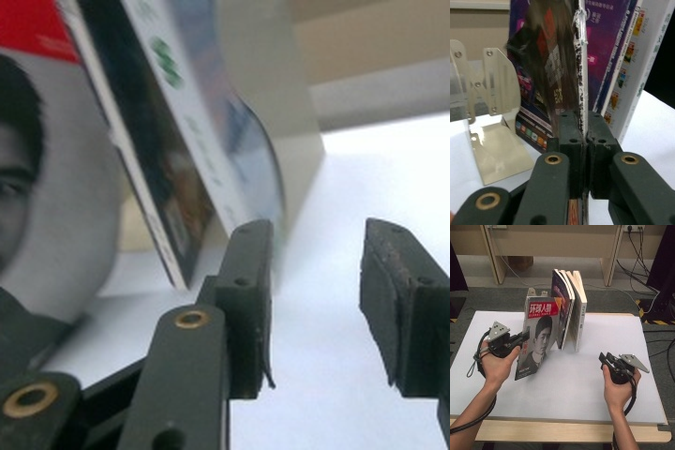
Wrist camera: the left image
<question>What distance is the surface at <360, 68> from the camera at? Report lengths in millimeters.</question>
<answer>It's roughly 1450 millimeters from the lens.</answer>
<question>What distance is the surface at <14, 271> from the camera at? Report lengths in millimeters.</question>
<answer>It's roughly 243 millimeters from the lens.</answer>
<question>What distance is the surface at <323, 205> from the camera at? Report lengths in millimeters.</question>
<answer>It's roughly 323 millimeters from the lens.</answer>
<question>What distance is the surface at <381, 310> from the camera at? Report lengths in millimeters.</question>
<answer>It's roughly 84 millimeters from the lens.</answer>
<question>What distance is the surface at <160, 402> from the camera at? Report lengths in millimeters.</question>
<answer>It's roughly 54 millimeters from the lens.</answer>
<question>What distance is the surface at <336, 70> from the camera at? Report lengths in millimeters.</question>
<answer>It's roughly 1483 millimeters from the lens.</answer>
